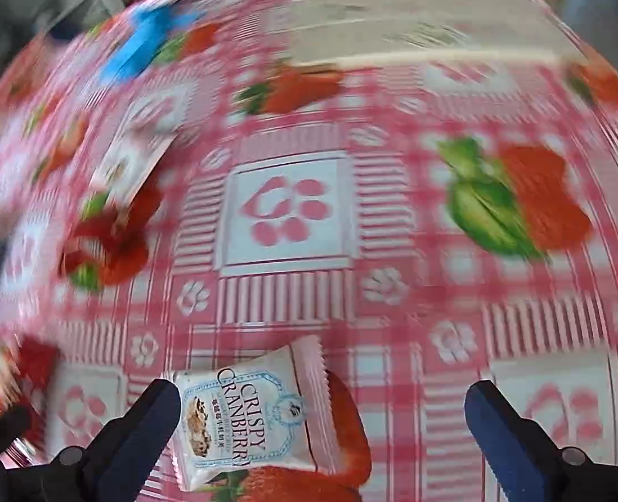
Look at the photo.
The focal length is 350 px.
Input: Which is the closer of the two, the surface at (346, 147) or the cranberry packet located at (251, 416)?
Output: the cranberry packet located at (251, 416)
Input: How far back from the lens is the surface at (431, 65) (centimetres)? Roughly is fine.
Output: ~22 centimetres
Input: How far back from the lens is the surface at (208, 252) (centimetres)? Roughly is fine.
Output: ~18 centimetres
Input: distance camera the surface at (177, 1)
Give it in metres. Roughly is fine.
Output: ~0.40 metres
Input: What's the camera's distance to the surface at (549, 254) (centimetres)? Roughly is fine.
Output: ~14 centimetres
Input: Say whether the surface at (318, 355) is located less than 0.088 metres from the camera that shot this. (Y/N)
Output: N
